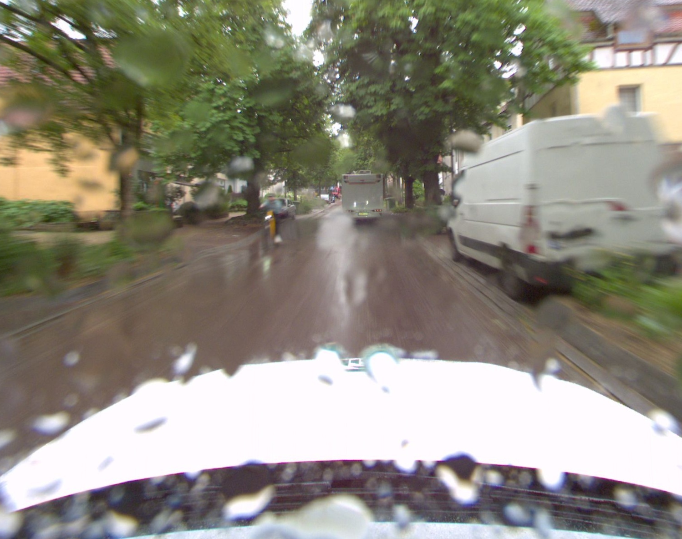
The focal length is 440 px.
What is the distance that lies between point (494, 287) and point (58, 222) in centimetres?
1906

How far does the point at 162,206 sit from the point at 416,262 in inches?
619

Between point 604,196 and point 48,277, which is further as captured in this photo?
point 48,277

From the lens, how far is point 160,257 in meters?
10.2

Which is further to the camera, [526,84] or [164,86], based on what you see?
[526,84]

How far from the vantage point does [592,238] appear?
5.42 meters

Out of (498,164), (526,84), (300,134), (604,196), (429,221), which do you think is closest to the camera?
(604,196)

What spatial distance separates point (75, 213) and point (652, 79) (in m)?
24.5

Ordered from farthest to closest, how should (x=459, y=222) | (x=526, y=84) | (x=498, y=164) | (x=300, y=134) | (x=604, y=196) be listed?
(x=300, y=134)
(x=526, y=84)
(x=459, y=222)
(x=498, y=164)
(x=604, y=196)

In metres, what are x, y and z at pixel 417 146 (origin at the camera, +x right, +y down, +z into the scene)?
(3.57, -5.66, 19.90)

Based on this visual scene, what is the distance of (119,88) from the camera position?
29.3ft

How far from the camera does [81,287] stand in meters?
7.29

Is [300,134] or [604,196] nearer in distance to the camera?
[604,196]

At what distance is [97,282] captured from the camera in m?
7.78

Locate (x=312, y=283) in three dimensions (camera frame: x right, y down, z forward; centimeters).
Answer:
(-49, 19, 782)

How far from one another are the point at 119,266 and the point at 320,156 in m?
30.9

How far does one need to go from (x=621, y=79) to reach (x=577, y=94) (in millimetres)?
1653

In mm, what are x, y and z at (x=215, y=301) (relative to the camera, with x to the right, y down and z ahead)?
(-1841, 419, 6744)

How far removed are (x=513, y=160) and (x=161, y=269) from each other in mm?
7305

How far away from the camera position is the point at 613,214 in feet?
17.9

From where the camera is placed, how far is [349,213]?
2281 centimetres

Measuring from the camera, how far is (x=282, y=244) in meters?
14.9

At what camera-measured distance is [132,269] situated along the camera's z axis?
8.86 metres
